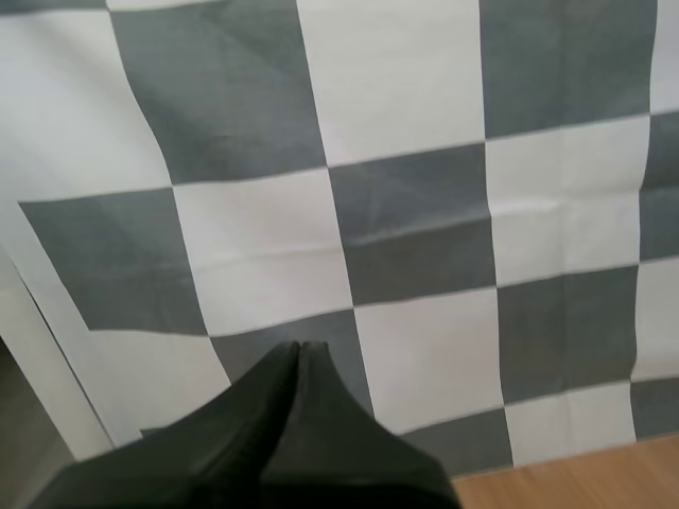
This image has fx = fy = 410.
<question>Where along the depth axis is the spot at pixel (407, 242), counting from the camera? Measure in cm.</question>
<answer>42.7</answer>
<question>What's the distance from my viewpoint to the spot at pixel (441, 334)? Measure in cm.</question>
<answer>46.0</answer>
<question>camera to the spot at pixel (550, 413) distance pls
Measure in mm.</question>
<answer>494</answer>
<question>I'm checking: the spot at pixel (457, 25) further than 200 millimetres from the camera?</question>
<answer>Yep.</answer>
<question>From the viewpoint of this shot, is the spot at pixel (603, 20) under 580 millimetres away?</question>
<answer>Yep.</answer>
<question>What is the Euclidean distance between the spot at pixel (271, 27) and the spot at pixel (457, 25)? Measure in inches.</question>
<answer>6.5</answer>
